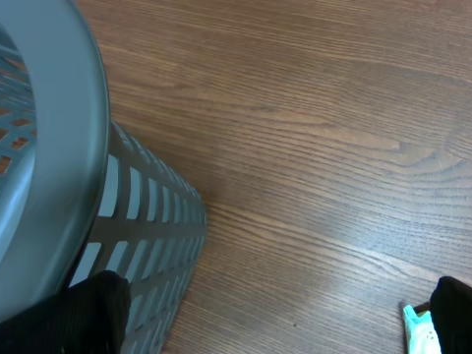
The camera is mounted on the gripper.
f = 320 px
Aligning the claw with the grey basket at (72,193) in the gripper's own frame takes 5.1 centimeters to the left and 3.4 centimeters up.
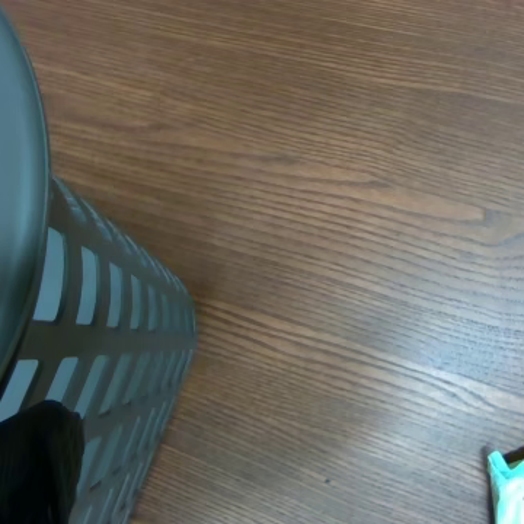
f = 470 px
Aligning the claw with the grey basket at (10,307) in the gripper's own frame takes 4.8 centimeters to the left and 3.0 centimeters up.
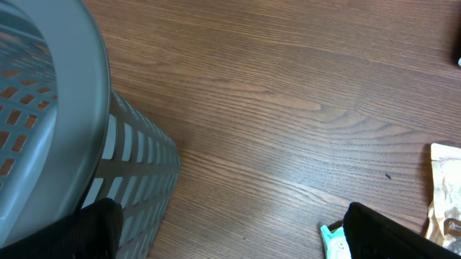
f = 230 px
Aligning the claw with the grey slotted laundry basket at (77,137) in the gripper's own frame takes 5.4 centimeters to the left and 3.3 centimeters up.
